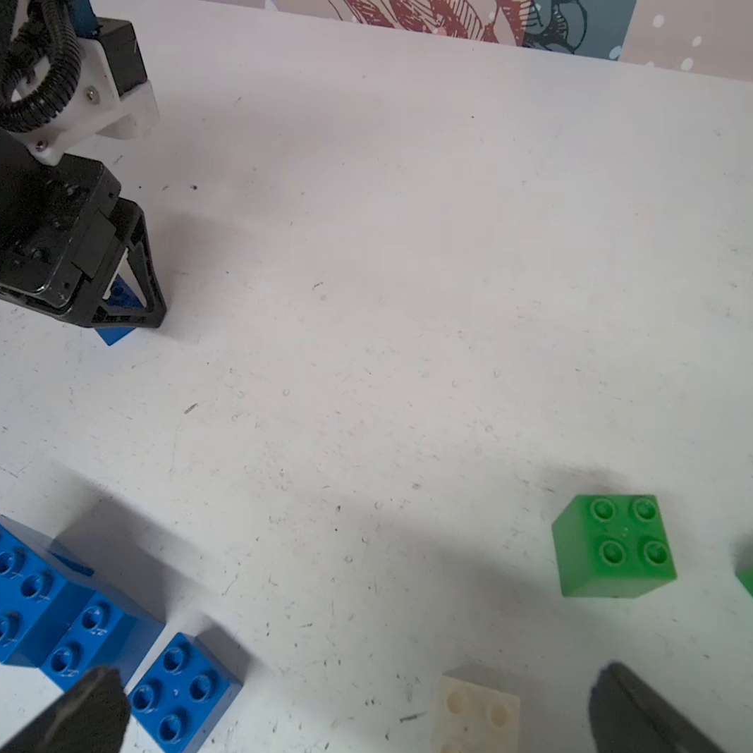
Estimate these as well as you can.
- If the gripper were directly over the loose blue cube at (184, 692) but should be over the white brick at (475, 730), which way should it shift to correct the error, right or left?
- Right.
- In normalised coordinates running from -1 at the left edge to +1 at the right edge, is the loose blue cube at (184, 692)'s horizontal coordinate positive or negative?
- Negative.
